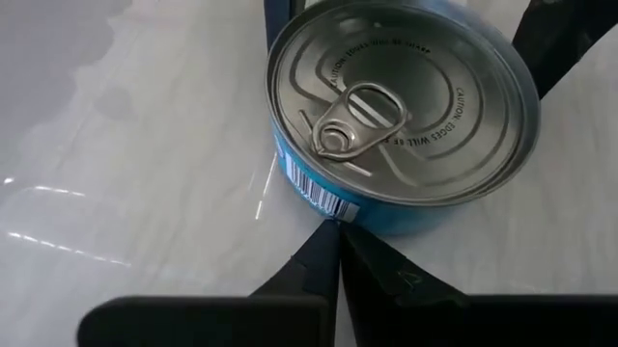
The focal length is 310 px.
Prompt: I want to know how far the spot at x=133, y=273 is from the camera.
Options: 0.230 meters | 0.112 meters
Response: 0.112 meters

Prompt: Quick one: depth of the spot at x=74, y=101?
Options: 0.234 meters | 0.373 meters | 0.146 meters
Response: 0.146 meters

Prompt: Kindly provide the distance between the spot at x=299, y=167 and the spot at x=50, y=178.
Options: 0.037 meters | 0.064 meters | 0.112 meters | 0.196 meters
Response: 0.112 meters

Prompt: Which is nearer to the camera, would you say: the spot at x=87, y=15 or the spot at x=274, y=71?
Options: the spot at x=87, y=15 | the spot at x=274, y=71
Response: the spot at x=274, y=71

